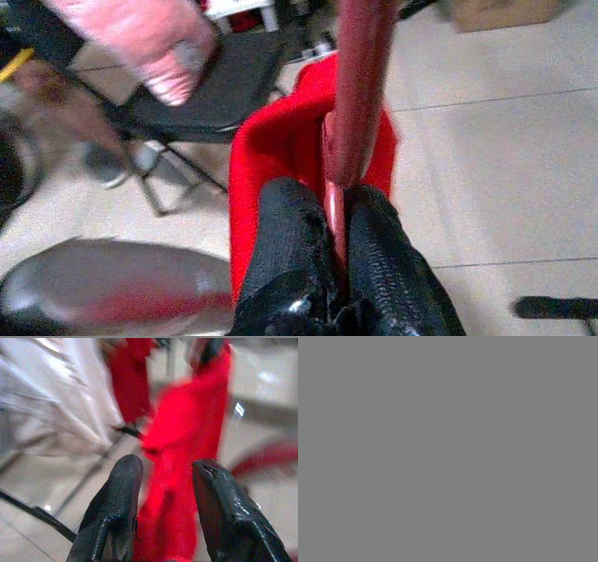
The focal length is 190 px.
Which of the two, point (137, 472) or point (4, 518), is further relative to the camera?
point (4, 518)

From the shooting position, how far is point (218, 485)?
0.070m

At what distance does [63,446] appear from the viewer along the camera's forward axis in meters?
0.639

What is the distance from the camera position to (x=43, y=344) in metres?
0.546

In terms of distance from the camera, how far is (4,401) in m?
0.429

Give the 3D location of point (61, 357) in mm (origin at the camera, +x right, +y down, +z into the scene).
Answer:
(-285, -298, 591)

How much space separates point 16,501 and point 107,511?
75.0 cm

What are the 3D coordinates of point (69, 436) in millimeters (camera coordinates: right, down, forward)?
(-269, -47, 614)

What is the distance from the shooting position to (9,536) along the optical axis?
89.0 cm

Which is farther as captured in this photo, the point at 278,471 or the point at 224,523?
the point at 278,471

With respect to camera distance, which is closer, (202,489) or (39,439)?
(202,489)

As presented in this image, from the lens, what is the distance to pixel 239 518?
0.192 ft

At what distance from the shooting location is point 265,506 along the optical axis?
0.869m

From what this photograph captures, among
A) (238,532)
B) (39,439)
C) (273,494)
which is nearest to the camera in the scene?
(238,532)

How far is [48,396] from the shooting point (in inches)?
18.51

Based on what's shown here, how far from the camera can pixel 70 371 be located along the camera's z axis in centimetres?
62.4

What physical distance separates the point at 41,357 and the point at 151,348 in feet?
1.471

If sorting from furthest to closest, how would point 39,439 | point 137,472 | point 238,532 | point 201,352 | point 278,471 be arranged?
point 39,439, point 278,471, point 201,352, point 137,472, point 238,532

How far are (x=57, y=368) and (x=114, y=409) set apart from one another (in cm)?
27.6

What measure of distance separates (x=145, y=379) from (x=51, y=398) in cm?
54.6

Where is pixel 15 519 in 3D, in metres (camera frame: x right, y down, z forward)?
(-0.689, 0.349, 0.937)

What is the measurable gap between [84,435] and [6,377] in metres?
0.273

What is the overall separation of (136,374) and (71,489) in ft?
2.189
